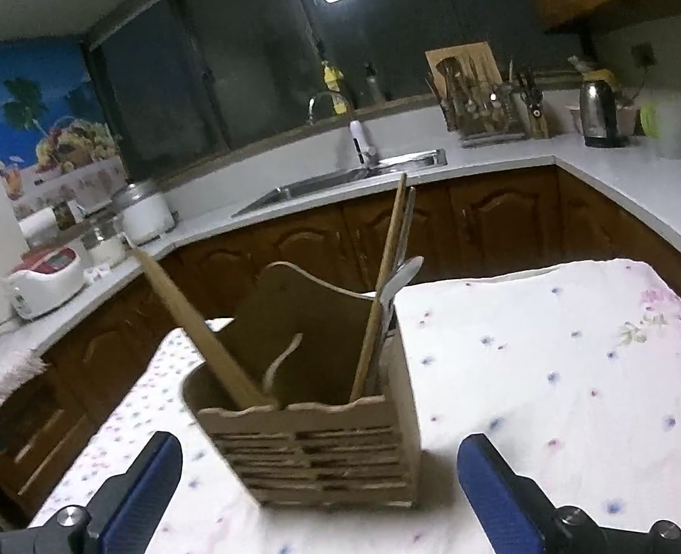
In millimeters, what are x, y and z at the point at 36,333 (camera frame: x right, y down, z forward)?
(-964, 145, 942)

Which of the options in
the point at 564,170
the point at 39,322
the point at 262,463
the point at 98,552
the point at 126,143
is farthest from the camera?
the point at 126,143

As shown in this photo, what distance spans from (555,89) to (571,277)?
1.393 metres

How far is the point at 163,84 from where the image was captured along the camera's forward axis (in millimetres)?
1898

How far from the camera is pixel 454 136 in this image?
157.4 cm

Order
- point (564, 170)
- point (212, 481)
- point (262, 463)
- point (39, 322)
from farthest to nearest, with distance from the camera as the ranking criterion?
point (39, 322)
point (564, 170)
point (212, 481)
point (262, 463)

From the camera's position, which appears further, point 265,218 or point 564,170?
point 265,218

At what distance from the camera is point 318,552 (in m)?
0.232

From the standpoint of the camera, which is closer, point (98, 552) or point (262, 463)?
point (98, 552)

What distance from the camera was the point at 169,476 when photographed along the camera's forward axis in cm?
9.1

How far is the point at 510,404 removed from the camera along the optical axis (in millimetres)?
316

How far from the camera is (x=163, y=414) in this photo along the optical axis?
45.4 centimetres

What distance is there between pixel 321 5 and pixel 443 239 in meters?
1.334

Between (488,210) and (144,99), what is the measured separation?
2009mm

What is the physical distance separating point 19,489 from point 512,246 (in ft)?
5.444

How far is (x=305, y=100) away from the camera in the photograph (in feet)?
5.880

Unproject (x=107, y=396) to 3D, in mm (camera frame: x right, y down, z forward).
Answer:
(-741, 360, 1024)

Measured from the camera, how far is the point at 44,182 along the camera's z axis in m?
1.516

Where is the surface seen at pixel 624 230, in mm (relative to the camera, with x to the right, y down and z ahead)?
(574, -115, 628)

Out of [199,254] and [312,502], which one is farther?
[199,254]

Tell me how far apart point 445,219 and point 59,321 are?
126.1cm

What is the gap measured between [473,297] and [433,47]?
1.549 m

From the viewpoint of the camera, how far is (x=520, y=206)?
113.6 centimetres
